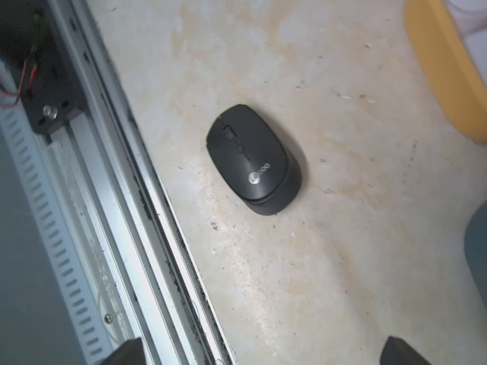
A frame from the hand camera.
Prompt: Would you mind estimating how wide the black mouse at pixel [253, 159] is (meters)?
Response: 0.055 m

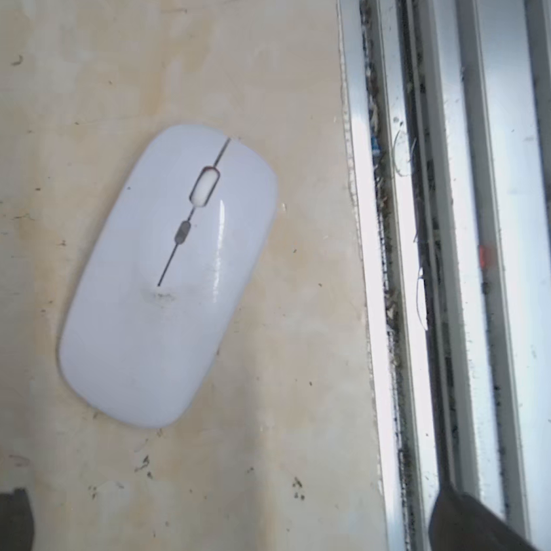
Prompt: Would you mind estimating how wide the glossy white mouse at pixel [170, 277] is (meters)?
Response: 0.059 m

